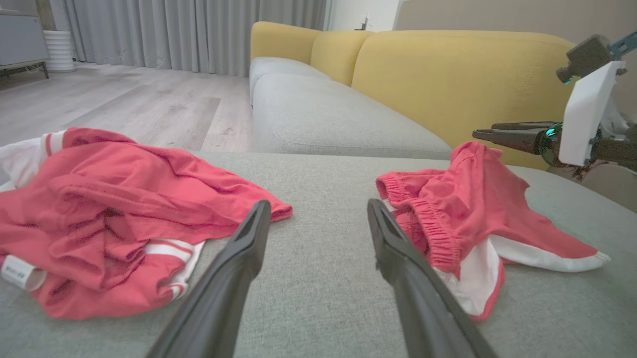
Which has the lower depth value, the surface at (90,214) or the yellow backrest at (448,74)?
The surface at (90,214) is in front.
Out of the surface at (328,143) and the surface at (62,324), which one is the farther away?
the surface at (328,143)
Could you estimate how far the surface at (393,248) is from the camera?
Estimated at 79 millimetres.
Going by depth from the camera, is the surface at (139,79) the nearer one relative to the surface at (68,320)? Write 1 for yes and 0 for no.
0
